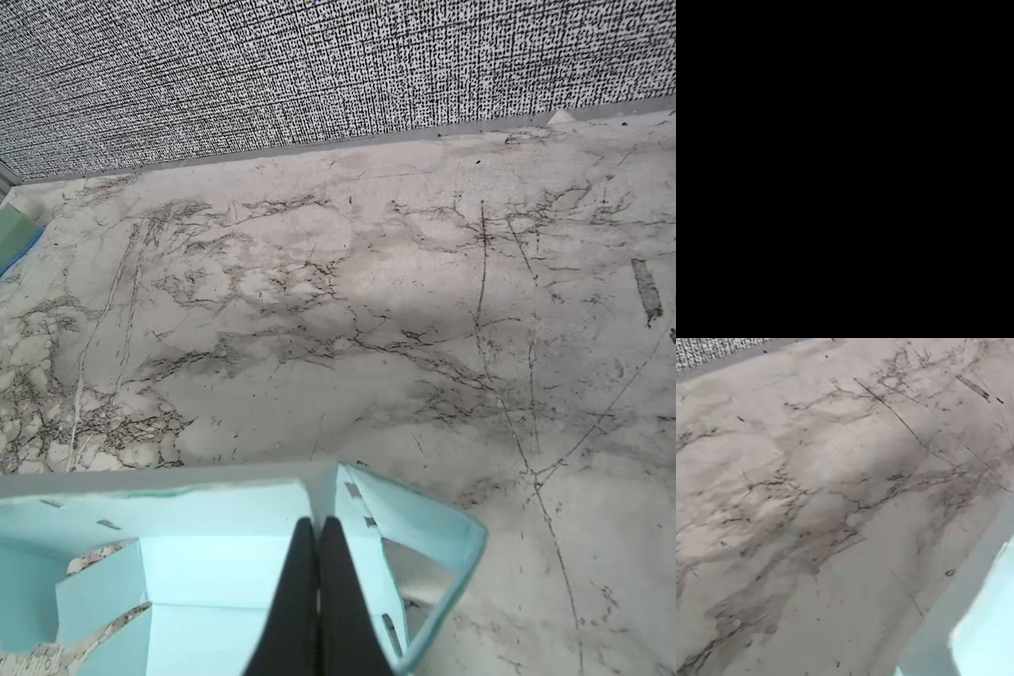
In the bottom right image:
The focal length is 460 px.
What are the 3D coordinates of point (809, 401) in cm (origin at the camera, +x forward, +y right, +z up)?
(43.1, -3.0, 9.3)

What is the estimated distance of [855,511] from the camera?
0.366 metres

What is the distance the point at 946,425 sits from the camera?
421 millimetres

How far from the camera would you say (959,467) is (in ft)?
1.287

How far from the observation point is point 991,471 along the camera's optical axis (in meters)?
0.390

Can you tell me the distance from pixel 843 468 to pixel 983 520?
124 millimetres

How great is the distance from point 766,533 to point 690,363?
0.708 ft

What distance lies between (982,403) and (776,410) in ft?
0.653

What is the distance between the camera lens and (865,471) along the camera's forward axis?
1.272 feet

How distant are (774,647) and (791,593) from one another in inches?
1.35

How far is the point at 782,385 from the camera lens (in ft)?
1.450

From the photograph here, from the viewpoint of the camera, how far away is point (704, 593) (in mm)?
330

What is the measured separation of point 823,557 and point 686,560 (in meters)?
0.092

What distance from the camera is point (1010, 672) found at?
0.294 metres

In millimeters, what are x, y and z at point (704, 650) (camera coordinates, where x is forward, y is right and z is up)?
(310, -82, -81)

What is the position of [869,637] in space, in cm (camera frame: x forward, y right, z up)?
(31.3, 1.9, -8.0)

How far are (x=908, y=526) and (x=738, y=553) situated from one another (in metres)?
0.125

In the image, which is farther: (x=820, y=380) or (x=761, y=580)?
(x=820, y=380)

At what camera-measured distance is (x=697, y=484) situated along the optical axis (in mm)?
378
